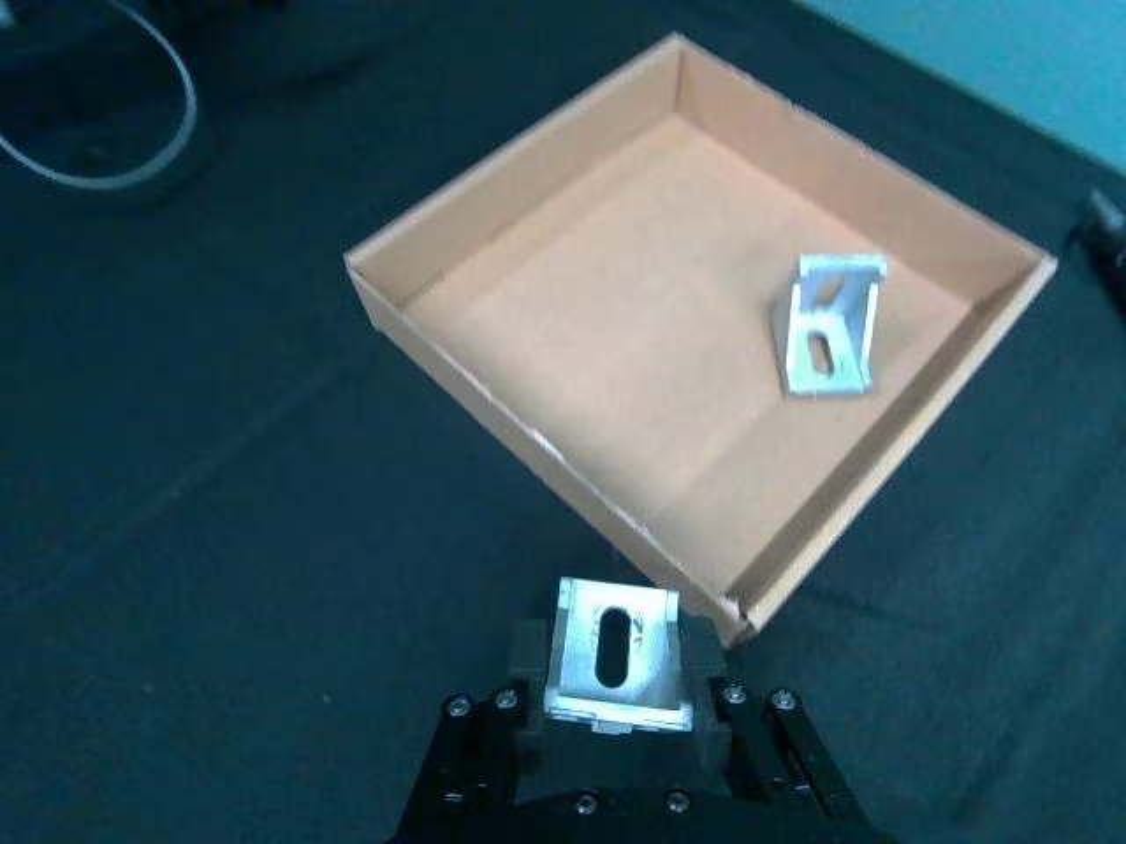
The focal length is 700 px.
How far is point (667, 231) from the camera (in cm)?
32.8
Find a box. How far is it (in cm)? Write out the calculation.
Position in the image: (584, 289)
Edges: (515, 139), (902, 460)
Size in the image = sqrt((902 - 515)^2 + (460 - 139)^2) = 503 px
Physical size ≈ 20.3 cm
Distance = focal length * physical size / size in the image = 700 * 20.3 / 503 = 28.3 cm
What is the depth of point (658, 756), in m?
0.227
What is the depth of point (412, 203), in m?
0.338
